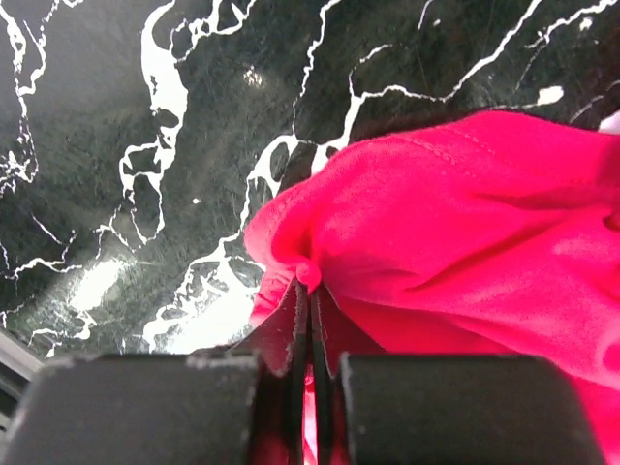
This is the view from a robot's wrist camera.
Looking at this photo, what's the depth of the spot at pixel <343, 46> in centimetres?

It's roughly 11.3cm from the lens.

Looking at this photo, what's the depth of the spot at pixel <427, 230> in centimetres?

It's roughly 12.5cm from the lens.

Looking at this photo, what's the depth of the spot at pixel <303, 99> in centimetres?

It's roughly 12.2cm from the lens.

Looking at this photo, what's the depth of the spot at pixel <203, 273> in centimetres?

It's roughly 16.2cm from the lens.

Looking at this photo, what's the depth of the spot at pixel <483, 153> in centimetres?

It's roughly 11.3cm from the lens.

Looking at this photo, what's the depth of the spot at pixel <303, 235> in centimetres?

It's roughly 13.1cm from the lens.

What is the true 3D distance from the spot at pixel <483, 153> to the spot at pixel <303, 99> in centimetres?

They're about 5.8cm apart.

